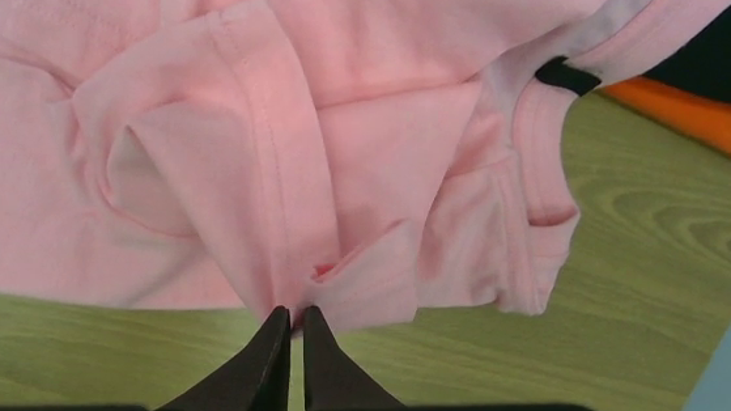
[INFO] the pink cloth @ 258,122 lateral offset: Left by 1.4 cm
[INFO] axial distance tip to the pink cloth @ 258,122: 6.5 cm
